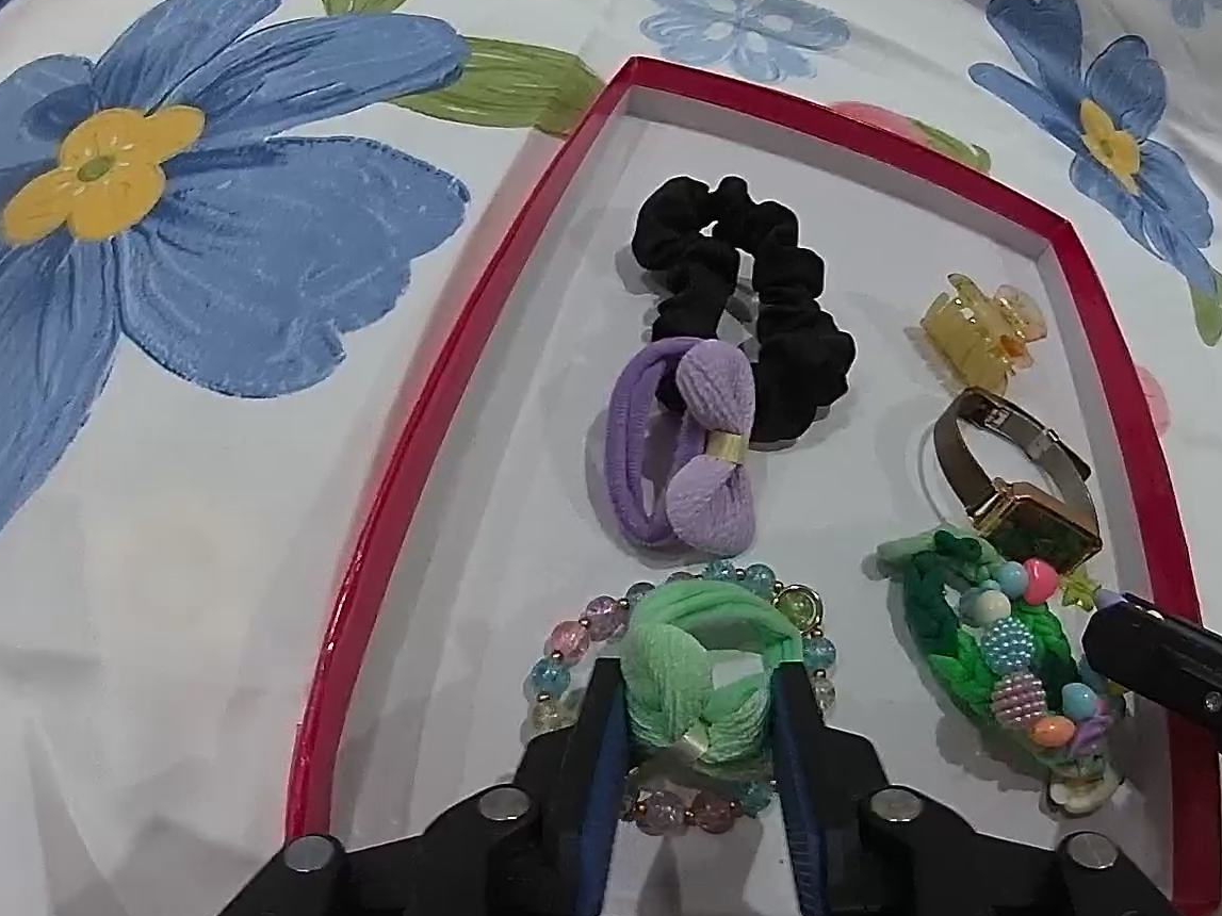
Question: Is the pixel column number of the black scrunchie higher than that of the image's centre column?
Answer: yes

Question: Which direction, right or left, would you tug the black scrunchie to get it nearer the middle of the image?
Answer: left

